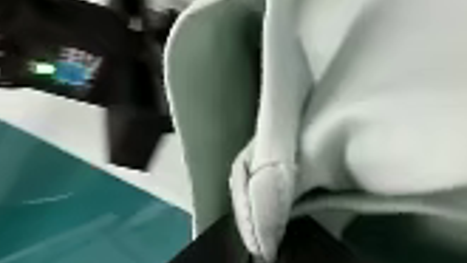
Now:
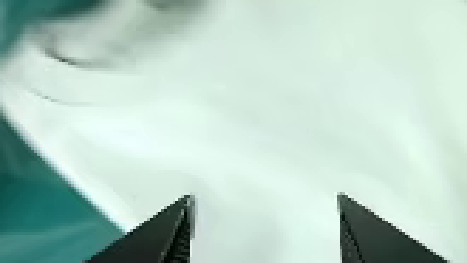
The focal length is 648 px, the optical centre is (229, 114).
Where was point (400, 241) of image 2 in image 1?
on the gripper
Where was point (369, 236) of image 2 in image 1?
on the gripper
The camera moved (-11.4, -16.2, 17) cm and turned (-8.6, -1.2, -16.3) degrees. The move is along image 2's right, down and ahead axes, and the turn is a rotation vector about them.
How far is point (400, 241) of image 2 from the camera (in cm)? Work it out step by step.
Match in image 1: it moves with the camera, so can't triangulate
Depth by eye ≈ 13.5 cm
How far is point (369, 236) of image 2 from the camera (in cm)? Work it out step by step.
Match in image 1: it moves with the camera, so can't triangulate
Depth by eye ≈ 14.0 cm
